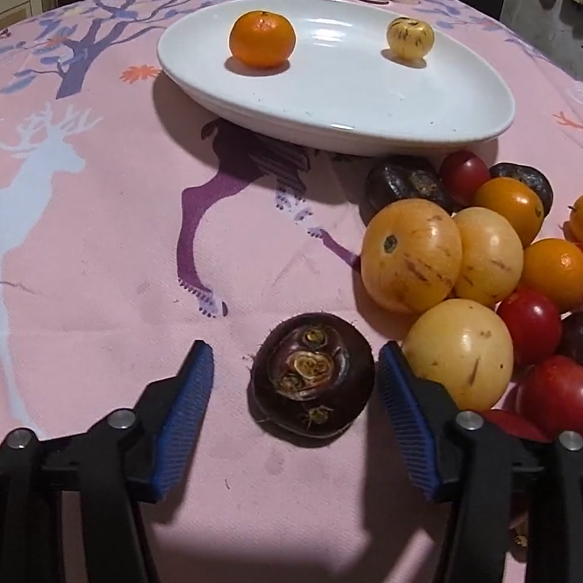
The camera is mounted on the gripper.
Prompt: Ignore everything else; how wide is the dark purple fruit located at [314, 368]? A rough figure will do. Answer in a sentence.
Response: Side to side, the width of the dark purple fruit located at [314, 368] is about 4 centimeters.

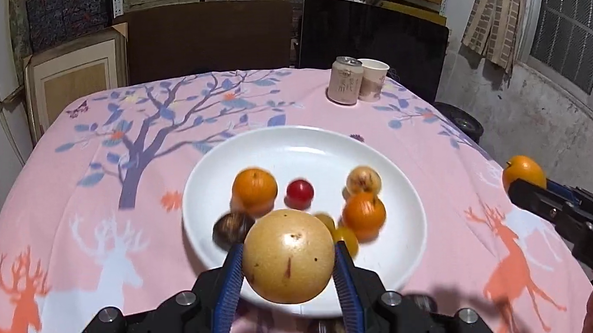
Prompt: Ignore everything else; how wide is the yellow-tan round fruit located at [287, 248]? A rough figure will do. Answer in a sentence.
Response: Side to side, the width of the yellow-tan round fruit located at [287, 248] is about 4 centimeters.

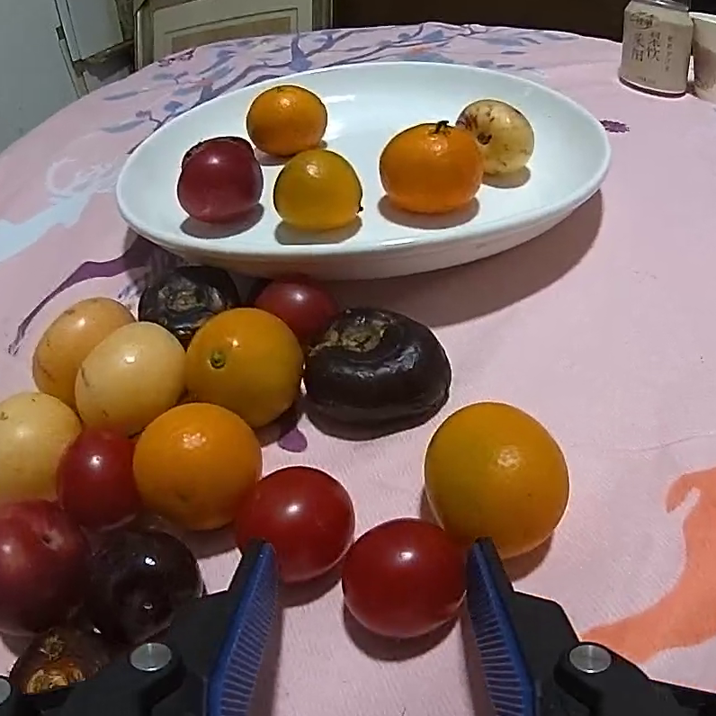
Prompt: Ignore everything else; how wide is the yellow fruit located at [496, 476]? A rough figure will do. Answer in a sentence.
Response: Side to side, the width of the yellow fruit located at [496, 476] is about 4 centimeters.

